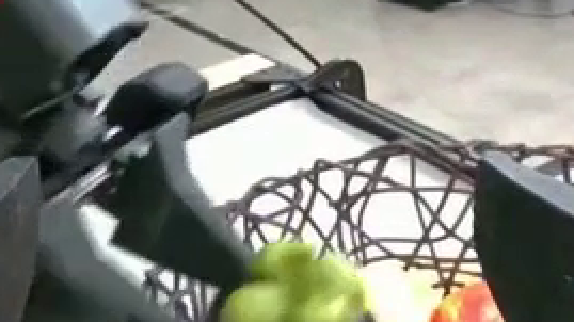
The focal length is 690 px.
<question>What's the distance from my viewpoint to the point at (442, 69)?</question>
<answer>Depth: 114.4 inches.</answer>
<question>The point at (156, 126) is how far from the camera?</question>
<answer>That's 11.4 inches.</answer>
<question>Work out which of the point at (178, 167) and the point at (80, 220) is closer to the camera.</question>
<answer>Going with the point at (80, 220).</answer>
<question>distance from the point at (178, 167) to the point at (442, 69)?</question>
<answer>roughly 108.3 inches</answer>
